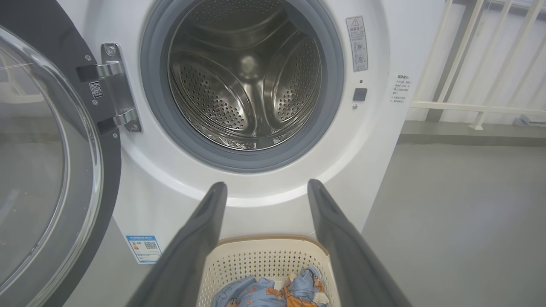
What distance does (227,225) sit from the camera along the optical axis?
475 millimetres

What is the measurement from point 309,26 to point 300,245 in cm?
44.1

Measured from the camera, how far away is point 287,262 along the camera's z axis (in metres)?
0.519

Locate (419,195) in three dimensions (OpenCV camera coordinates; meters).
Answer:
(0.612, 0.123, 0.867)

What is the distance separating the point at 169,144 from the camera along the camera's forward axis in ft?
1.257

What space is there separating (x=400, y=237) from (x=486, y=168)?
862 millimetres

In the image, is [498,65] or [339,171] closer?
[339,171]

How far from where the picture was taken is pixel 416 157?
1154 millimetres

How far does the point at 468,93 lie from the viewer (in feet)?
4.212

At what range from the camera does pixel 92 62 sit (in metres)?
0.266

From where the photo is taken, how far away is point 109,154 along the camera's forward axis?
301 millimetres

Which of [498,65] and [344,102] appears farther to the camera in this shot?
[498,65]

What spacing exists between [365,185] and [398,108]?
16.9cm

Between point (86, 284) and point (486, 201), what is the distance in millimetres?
1409

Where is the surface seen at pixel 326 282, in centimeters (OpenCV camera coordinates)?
(11.2, 24.9, 44.2)

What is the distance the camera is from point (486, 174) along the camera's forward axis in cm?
103.6

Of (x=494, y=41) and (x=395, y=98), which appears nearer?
(x=395, y=98)

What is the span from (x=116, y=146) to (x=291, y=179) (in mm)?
315

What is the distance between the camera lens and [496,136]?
1.273 m

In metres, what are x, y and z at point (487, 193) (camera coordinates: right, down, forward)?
(0.954, 0.124, 0.896)

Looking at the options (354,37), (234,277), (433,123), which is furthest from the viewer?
(433,123)

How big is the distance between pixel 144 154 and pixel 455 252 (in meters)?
0.892

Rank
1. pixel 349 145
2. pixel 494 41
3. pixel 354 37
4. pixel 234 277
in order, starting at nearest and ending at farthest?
pixel 354 37
pixel 349 145
pixel 234 277
pixel 494 41
